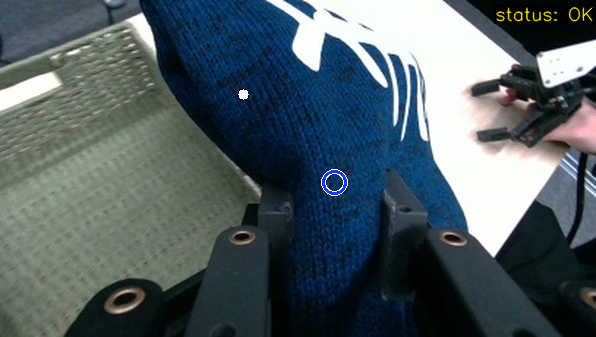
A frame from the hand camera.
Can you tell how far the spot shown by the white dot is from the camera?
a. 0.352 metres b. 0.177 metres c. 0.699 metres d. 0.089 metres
d.
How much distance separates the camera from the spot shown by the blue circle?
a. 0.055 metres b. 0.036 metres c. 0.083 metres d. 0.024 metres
c.
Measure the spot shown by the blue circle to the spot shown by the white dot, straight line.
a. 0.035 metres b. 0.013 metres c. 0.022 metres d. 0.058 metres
a.
